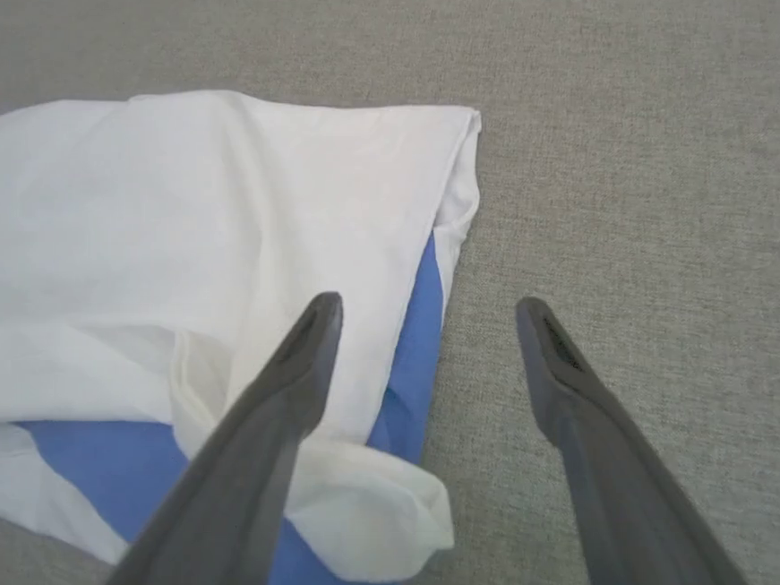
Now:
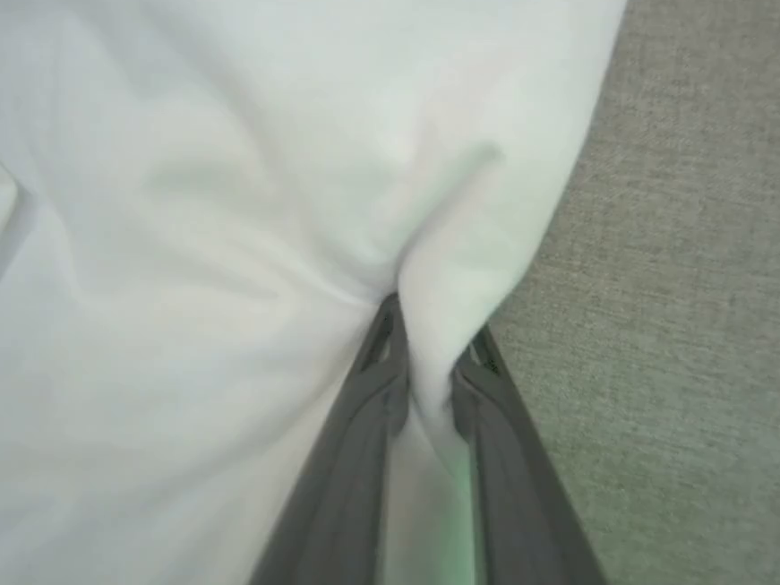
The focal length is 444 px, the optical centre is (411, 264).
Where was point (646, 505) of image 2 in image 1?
[669, 348]
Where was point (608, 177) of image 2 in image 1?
[611, 159]
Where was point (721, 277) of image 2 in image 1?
[691, 207]
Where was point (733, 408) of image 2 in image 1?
[715, 281]
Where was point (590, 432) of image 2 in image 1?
[622, 304]
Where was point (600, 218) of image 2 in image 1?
[609, 180]
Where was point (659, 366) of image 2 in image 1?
[661, 260]
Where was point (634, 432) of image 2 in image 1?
[652, 301]
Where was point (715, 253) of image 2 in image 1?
[685, 194]
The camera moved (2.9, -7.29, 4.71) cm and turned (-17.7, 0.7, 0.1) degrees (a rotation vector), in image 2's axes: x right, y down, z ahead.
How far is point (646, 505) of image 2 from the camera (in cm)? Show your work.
In image 1: (669, 348)
Lens distortion: small
With the camera's turn undone = (669, 348) rotated by (17.7, -0.7, -0.1) degrees = (659, 209)
Parallax in y = 209 - 505 = -296 px
Pixels from centre = 209 - 264 = -55 px
Depth = (focal length * move down - pixels from centre * move ahead) / parallax = (444 * (-7.29) - (-55) * 4.71) / (-296) = (-3236.76 - (-259.05)) / (-296) = -2977.71 / (-296) = 10.1 cm
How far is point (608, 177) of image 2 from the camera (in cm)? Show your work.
In image 1: (611, 159)
Lens distortion: small
With the camera's turn undone = (611, 159) rotated by (17.7, -0.7, -0.1) degrees = (631, -2)
Parallax in y = -2 - 177 = -179 px
Pixels from centre = -2 - 264 = -266 px
Depth = (focal length * move down - pixels from centre * move ahead) / parallax = (444 * (-7.29) - (-266) * 4.71) / (-179) = (-3236.76 - (-1252.86)) / (-179) = -1983.9 / (-179) = 11.1 cm
